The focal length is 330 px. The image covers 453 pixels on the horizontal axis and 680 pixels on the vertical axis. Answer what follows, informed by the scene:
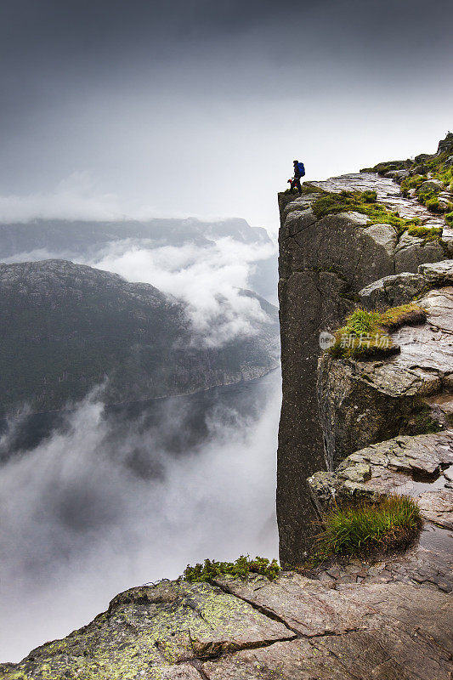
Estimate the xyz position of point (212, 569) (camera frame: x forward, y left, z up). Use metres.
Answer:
(6.74, 0.29, -4.67)

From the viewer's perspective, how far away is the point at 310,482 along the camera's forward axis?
9.42m

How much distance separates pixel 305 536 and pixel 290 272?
20.5m

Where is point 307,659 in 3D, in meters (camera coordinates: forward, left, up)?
(4.19, -1.02, -4.03)

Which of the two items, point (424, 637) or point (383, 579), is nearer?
point (424, 637)

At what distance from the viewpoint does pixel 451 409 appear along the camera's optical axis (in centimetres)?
1052

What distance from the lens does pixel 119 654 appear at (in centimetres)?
456

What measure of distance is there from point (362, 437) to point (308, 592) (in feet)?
21.7

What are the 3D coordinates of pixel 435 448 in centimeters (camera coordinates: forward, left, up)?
(923, -582, -301)

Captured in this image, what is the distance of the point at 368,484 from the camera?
26.7ft

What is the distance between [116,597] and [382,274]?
22.1 m

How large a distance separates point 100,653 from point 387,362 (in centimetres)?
1159

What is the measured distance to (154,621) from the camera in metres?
5.26

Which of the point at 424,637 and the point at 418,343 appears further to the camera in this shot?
the point at 418,343

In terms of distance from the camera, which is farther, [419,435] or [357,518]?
[419,435]

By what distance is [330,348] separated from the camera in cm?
1412

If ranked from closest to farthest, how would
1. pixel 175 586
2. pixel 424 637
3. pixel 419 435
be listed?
pixel 424 637
pixel 175 586
pixel 419 435

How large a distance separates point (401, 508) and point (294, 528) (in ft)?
66.5

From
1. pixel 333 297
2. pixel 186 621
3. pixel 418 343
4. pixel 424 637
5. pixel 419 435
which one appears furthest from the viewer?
pixel 333 297

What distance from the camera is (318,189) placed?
34.0 meters

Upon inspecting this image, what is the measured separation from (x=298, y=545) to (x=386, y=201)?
30.2m

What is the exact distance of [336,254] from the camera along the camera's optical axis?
82.8 feet

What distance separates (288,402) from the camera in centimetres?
2698
